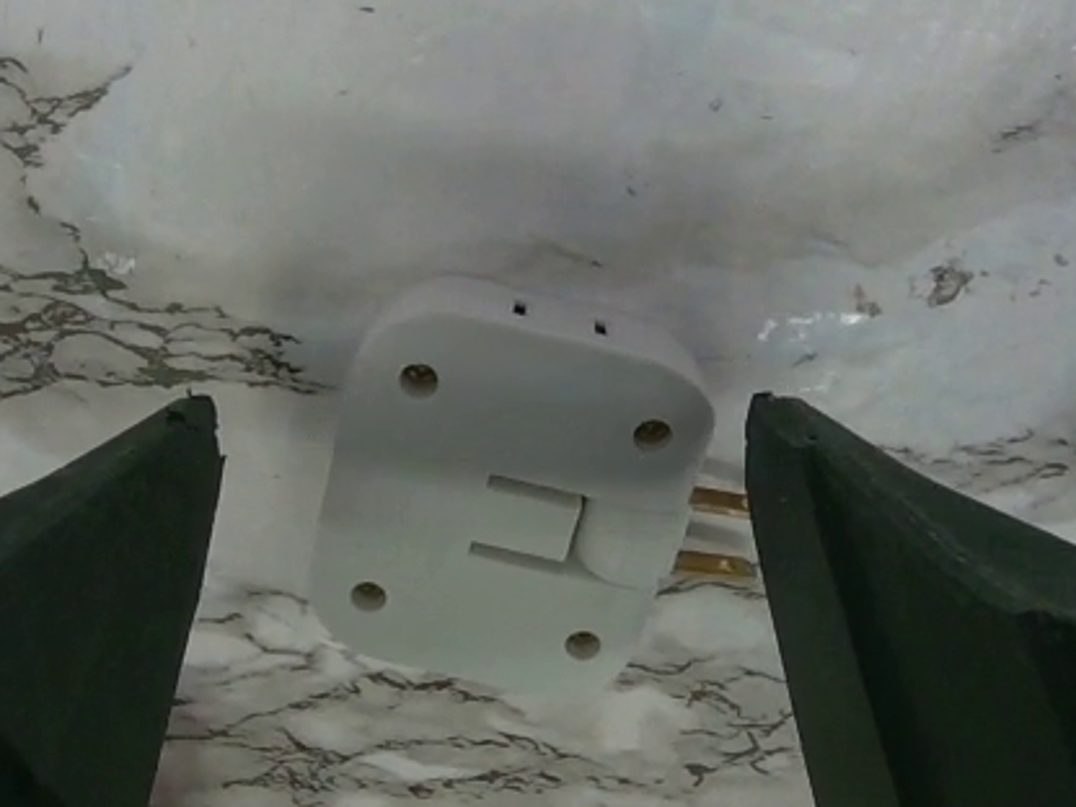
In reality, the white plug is 5.5 cm wide.
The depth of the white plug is 15.4 cm.
